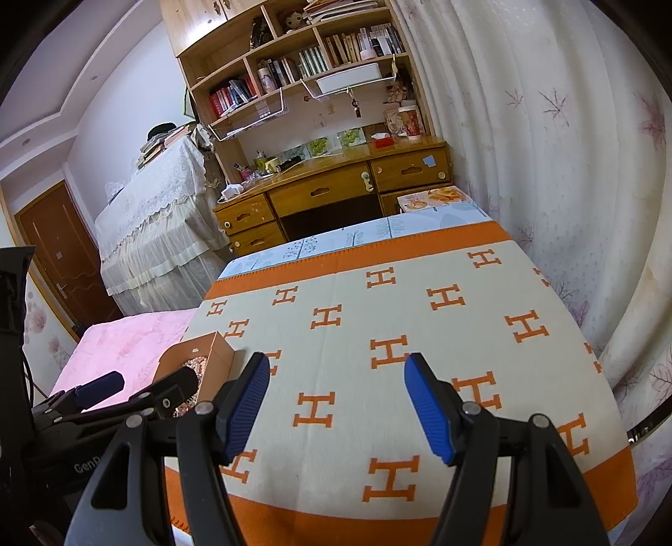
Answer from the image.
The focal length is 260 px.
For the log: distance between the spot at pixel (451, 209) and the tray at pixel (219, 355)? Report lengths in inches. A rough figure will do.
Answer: approx. 21 inches
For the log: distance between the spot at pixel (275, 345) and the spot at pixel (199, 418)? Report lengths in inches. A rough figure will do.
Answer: approx. 12 inches
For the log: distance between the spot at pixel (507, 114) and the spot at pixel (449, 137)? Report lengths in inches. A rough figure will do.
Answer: approx. 23 inches
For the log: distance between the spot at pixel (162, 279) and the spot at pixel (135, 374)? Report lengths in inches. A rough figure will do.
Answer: approx. 40 inches
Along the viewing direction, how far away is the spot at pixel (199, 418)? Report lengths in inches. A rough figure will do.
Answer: approx. 3 inches
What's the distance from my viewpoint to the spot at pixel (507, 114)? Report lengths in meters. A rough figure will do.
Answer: approx. 0.37 meters
